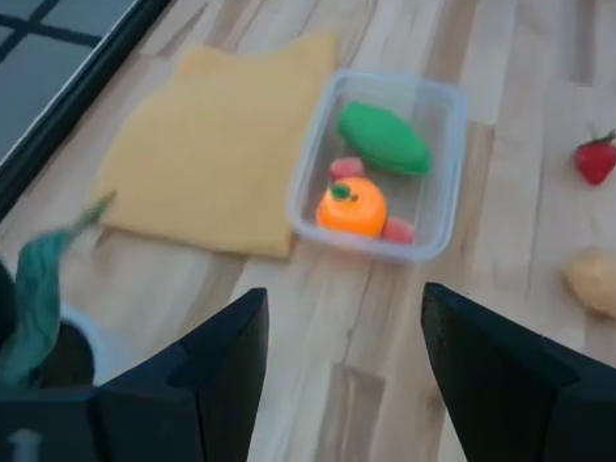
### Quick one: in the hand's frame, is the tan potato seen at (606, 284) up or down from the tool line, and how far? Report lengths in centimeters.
down by 8.1

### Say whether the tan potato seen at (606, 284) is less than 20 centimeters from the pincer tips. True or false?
false

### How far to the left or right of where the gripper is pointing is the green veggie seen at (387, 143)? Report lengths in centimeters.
right by 5.9

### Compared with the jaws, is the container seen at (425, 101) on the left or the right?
right

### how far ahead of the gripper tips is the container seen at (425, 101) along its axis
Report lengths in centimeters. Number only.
30.2

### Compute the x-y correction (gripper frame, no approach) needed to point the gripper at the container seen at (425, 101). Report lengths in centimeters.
right by 9.9, then up by 3.5

